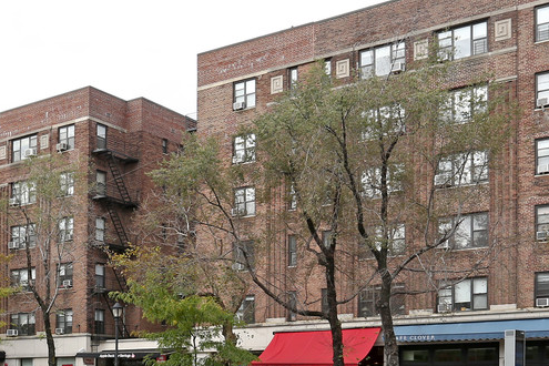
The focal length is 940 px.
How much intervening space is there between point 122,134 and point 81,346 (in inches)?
510

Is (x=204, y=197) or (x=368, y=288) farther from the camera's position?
(x=368, y=288)

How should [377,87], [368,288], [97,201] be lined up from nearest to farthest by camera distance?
[377,87], [368,288], [97,201]

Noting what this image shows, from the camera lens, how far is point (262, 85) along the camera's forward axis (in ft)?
150

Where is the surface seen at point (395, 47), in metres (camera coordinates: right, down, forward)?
(5.06, -5.71, 40.15)

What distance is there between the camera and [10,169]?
55.4m

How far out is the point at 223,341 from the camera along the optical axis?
38.9 m

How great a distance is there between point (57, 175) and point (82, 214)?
8.27m

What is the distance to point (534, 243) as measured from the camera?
122 feet

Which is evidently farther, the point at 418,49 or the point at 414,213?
the point at 418,49

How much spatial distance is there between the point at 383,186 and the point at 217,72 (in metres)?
20.5

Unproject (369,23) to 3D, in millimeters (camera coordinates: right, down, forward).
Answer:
(4227, -7095, 42489)

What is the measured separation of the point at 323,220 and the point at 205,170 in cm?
442

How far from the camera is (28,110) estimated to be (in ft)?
184

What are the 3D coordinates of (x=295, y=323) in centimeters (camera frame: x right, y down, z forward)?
(94, 636, 4278)

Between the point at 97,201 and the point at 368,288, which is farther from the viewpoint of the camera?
the point at 97,201

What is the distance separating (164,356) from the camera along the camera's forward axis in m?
44.9

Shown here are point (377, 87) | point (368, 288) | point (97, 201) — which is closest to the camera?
point (377, 87)

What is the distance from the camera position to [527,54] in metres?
38.4

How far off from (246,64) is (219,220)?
1427 cm

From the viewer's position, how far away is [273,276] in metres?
43.4

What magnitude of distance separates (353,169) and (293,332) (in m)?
15.1

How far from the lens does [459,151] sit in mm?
28747
